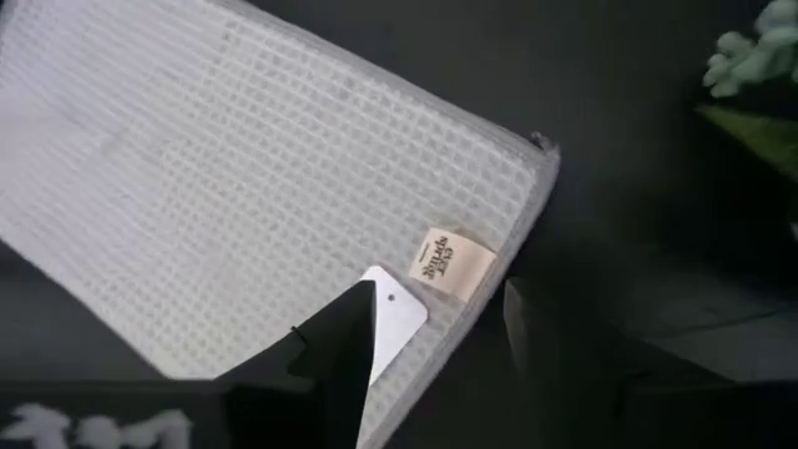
Along the gripper's forward direction, how far do the fingertips have left to the tags at (449, 265)?
(1) 0.07 metres
(2) 0.18 metres
(3) 0.11 metres
Answer: (1)
